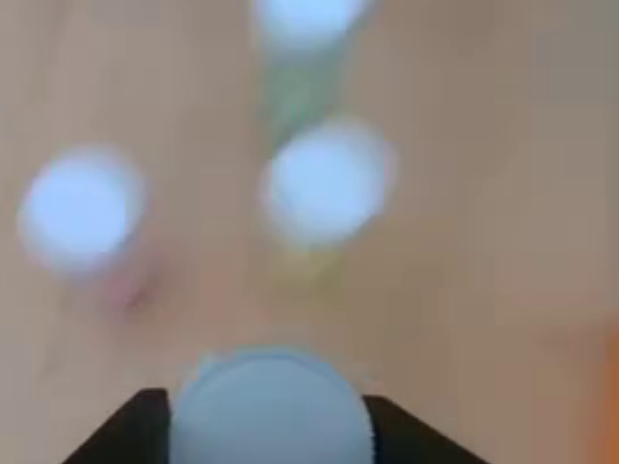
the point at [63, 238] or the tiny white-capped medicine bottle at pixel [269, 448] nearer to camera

tiny white-capped medicine bottle at pixel [269, 448]

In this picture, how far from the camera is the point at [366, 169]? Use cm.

18.1

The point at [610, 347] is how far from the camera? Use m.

0.241

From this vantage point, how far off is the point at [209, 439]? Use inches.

3.4

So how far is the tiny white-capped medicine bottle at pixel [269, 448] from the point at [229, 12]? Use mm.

202

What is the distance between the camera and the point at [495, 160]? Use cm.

25.6

